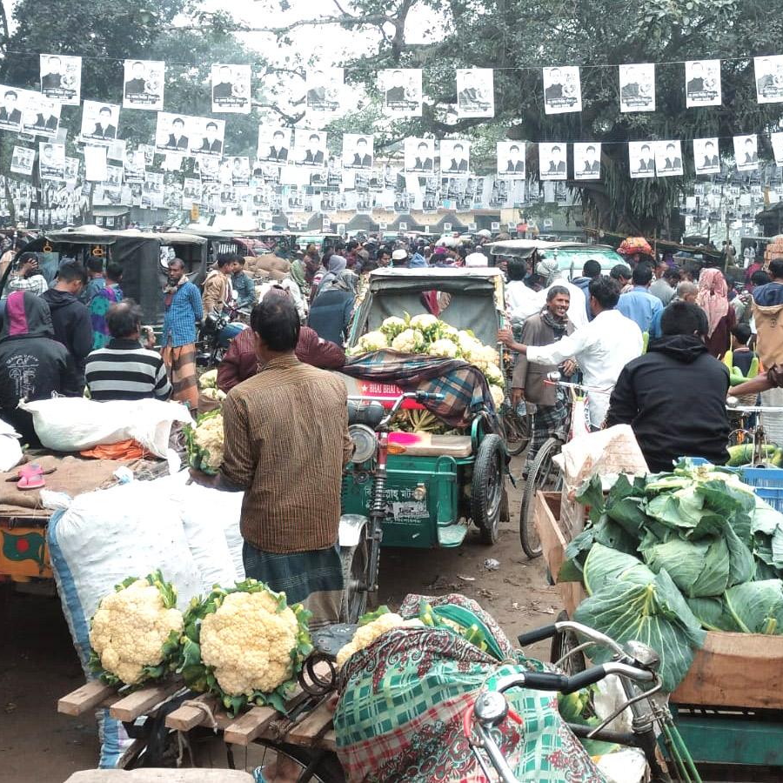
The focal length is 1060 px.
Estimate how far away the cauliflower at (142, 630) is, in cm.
315.0
